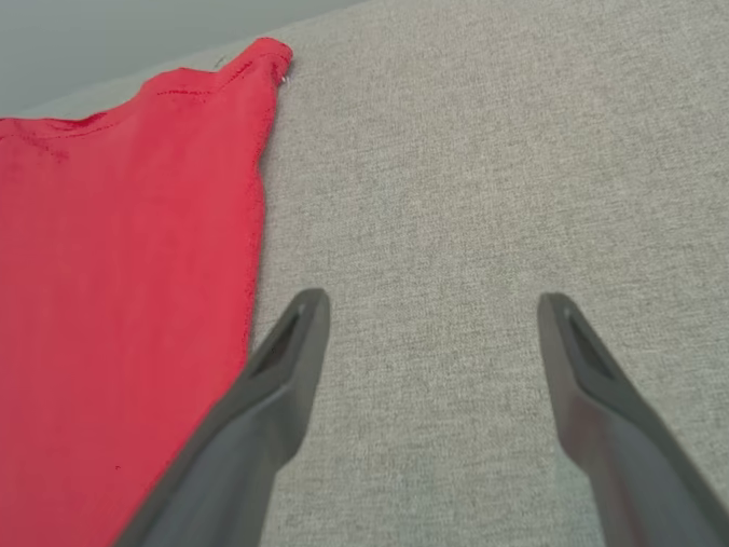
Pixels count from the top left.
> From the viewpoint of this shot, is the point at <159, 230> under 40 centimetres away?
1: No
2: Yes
2: Yes
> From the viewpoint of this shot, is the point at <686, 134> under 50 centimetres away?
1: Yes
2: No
1: Yes
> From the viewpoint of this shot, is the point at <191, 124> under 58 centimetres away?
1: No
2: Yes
2: Yes
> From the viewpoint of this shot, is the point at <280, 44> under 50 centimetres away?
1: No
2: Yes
2: Yes
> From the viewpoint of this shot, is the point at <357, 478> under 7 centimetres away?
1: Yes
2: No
2: No
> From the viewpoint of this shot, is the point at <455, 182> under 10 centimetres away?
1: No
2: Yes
1: No
